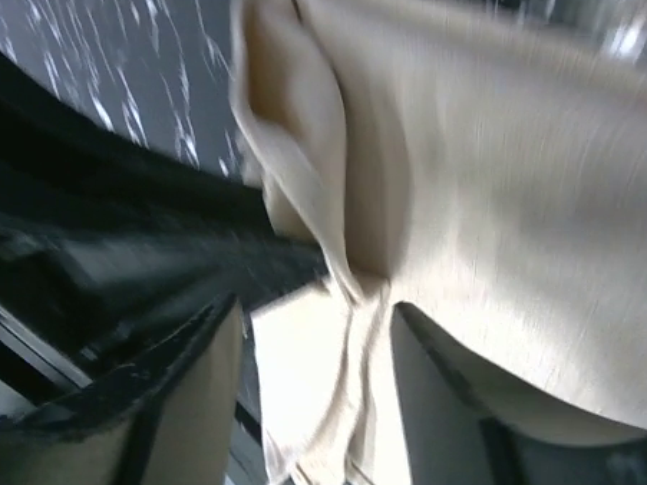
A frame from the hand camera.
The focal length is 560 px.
Identify whether the cloth near (564, 201) is left or right of the gripper in the image.
right
How far forward must the end effector still travel before its fingertips draw even with the cloth near (564, 201) (mm)?
12 millimetres
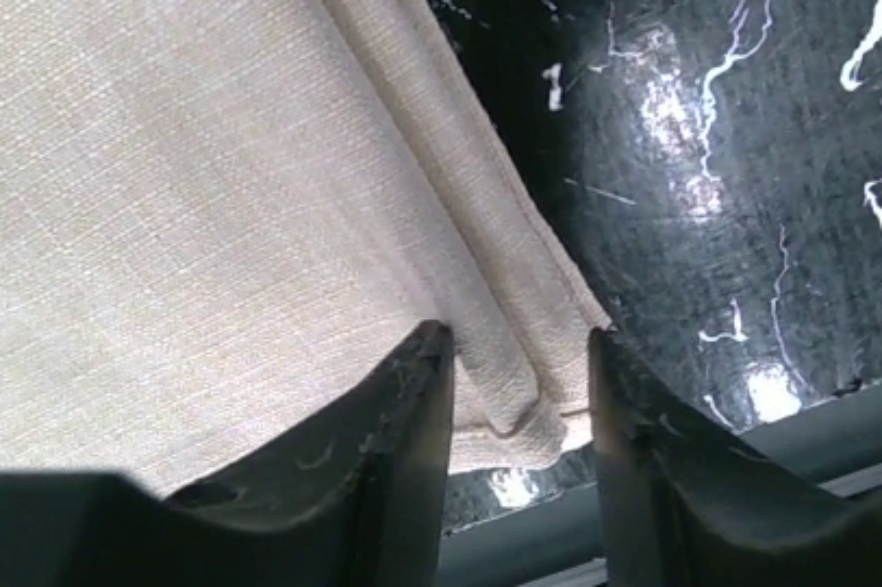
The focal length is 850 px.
Identify whether the cloth near (172, 157) is left or right of the gripper in the image.
left
How far forward must the end effector still travel before its fingertips draw even with the cloth near (172, 157) (mm)?
27 millimetres
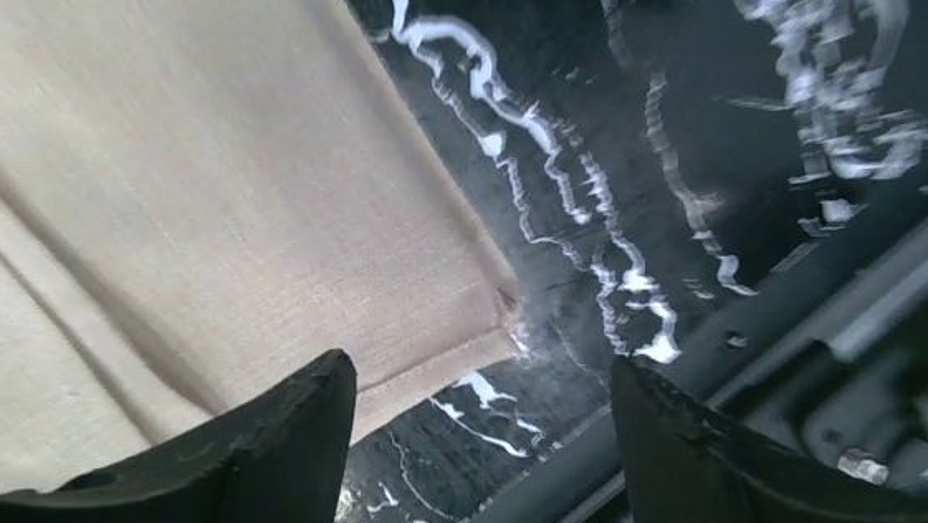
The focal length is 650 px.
Identify whether the cloth near (212, 201) is left or right of the gripper in the image.
left
How far forward must the end effector still travel before its fingertips draw even with the cloth near (212, 201) (mm)?
54 millimetres
